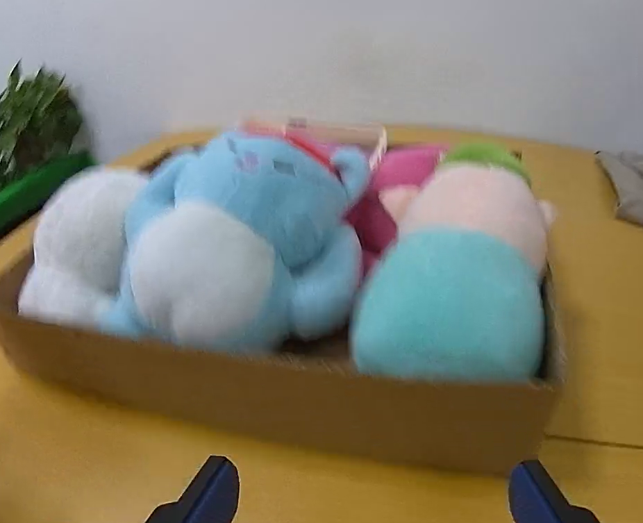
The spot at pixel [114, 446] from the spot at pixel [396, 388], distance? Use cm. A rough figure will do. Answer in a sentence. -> From the spot at pixel [114, 446] to the spot at pixel [396, 388] it is 20 cm.
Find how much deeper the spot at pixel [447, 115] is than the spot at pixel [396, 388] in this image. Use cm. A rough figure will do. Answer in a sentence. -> The distance from the camera to the spot at pixel [447, 115] exceeds that to the spot at pixel [396, 388] by 69 cm.
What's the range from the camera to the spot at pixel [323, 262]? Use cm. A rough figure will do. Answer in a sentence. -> From where the picture was taken, the spot at pixel [323, 262] is about 26 cm away.
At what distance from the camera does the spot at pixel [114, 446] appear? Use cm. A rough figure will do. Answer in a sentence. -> The range from the camera to the spot at pixel [114, 446] is 24 cm.
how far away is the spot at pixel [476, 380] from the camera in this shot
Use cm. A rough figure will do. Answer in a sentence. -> The z-distance from the camera to the spot at pixel [476, 380] is 16 cm.
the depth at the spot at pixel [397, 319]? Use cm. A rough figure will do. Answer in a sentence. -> The spot at pixel [397, 319] lies at roughly 19 cm from the camera.
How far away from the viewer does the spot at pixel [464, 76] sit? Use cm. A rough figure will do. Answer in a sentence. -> Measured from the camera, the spot at pixel [464, 76] is 82 cm away.
